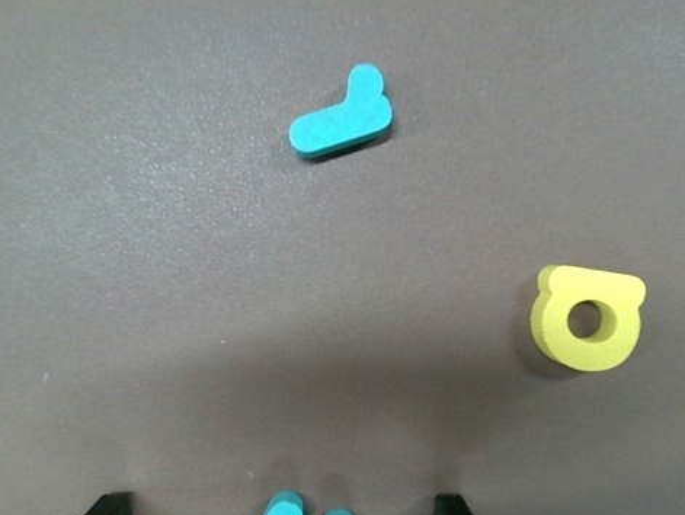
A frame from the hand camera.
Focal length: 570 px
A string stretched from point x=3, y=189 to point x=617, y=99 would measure 15.7 centimeters.
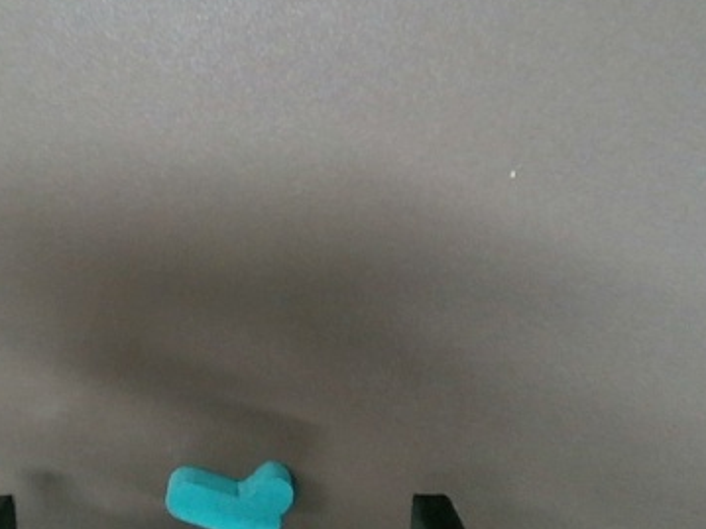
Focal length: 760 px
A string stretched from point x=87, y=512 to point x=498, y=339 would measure 9.8 centimeters.
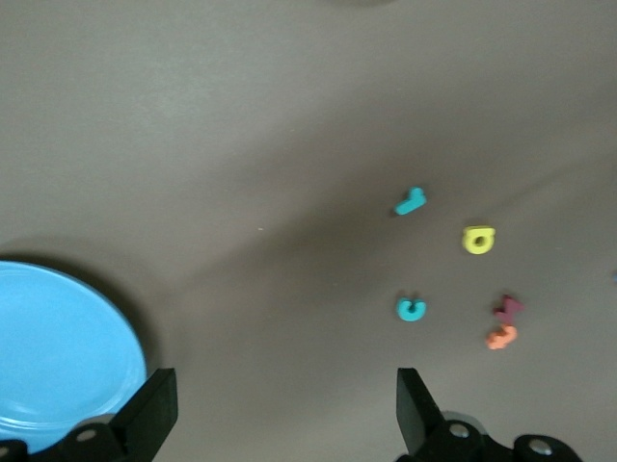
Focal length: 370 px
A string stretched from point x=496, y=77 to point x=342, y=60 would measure 12.7 centimeters.
